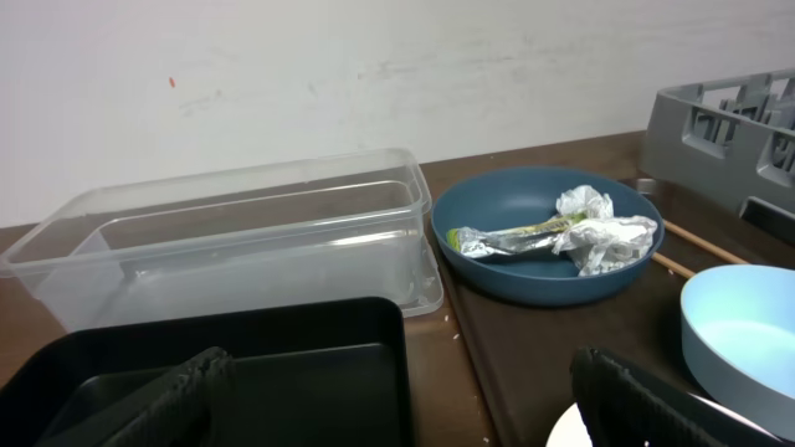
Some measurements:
Which way should I jog the tool to line it up with the brown serving tray at 523,340, left or right? Use a full sentence. -> Aligning the TCP with the brown serving tray at 523,340 requires a shift to the right.
Is the fingertip distance to the black tray at 318,353 shorter than 0.2 m? (yes/no) -> No
Left of the end effector or right of it, where's the large dark blue plate at 501,200? Use a full sentence. -> Measured against the claw, the large dark blue plate at 501,200 lies right.
